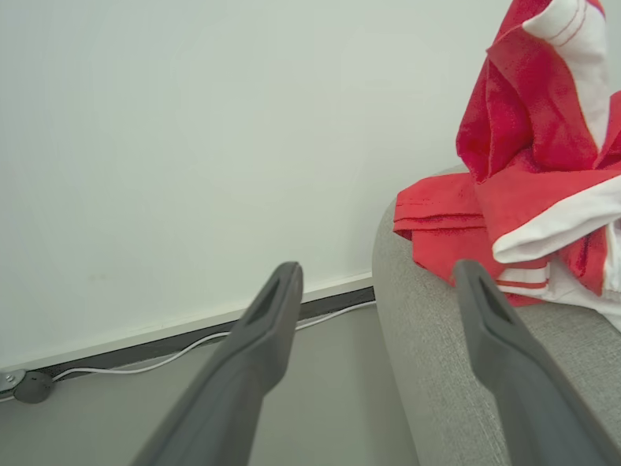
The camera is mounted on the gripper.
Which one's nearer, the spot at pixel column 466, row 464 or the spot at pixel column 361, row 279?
spot at pixel column 466, row 464
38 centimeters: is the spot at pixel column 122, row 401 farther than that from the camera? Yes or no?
Yes
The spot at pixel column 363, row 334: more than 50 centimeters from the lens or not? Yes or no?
Yes
